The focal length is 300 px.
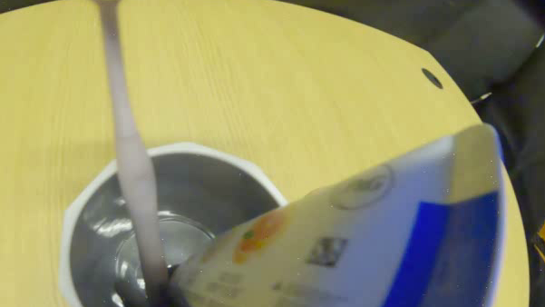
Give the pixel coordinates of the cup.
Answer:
(102,290)

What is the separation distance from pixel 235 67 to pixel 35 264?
0.284 meters

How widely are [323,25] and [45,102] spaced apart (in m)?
0.441

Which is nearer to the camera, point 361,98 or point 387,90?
point 361,98

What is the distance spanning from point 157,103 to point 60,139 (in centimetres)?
9.2

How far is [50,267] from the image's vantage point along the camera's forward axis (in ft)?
0.444

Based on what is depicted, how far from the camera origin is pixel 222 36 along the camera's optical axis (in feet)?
1.103

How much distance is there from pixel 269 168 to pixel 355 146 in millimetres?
114

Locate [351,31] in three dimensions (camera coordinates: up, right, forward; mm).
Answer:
(270, 170, 502)

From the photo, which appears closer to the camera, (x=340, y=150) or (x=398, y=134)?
(x=340, y=150)

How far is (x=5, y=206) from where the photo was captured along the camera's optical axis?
142 millimetres

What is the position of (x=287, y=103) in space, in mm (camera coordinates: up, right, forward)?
(60, 18, 304)

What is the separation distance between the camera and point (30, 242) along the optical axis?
138 mm

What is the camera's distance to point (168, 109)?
24.4 cm

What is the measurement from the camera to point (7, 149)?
0.165 meters

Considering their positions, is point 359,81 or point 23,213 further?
point 359,81

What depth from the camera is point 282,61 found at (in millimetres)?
346

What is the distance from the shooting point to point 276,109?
29.2cm
